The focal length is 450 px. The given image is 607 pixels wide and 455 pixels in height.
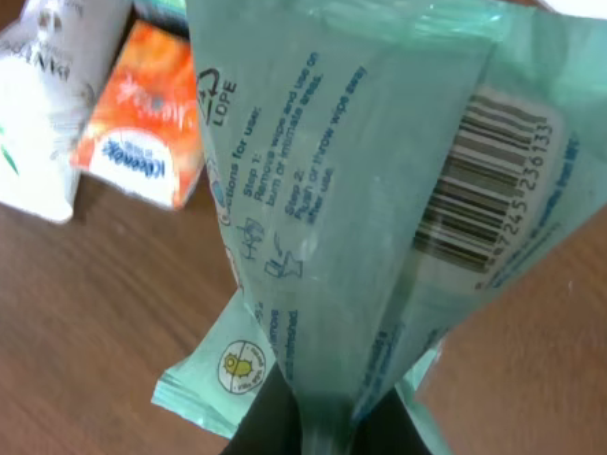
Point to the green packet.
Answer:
[341, 221]

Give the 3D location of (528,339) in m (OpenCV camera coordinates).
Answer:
(0.120, 0.060, 0.232)

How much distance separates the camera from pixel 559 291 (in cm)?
23.5

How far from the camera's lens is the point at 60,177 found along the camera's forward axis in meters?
0.213

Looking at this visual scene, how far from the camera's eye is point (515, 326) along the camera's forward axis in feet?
0.762

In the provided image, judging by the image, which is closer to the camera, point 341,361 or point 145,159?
point 341,361

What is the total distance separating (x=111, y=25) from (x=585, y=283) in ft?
0.908

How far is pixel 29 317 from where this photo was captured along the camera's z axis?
22.4cm

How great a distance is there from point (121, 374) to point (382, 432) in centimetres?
19.3

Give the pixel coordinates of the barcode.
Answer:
[500, 180]

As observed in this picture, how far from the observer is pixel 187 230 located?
22.9 centimetres

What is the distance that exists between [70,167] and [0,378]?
4.24 inches

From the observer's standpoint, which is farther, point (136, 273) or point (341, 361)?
point (136, 273)

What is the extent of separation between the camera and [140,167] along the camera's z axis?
0.207m

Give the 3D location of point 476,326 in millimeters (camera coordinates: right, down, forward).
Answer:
(92, 52, 232)

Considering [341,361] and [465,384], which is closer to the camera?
[341,361]

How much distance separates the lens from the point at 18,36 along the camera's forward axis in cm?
19.5

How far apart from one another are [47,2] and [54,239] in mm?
109

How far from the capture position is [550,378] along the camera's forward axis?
231 millimetres
